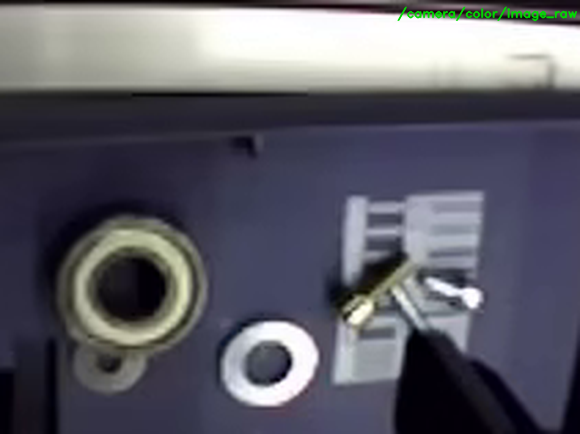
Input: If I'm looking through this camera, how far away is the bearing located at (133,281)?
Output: approximately 24.3 cm
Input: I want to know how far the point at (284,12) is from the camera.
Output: approximately 24.0 cm
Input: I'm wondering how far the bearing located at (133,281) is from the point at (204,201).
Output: approximately 2.5 cm
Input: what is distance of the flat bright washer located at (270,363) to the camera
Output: approximately 26.2 cm
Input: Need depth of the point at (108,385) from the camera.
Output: approximately 25.2 cm
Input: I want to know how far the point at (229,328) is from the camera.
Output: approximately 25.7 cm
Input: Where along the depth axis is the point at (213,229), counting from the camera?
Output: approximately 24.7 cm
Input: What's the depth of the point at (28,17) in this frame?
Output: approximately 22.6 cm
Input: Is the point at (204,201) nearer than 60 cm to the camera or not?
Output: yep
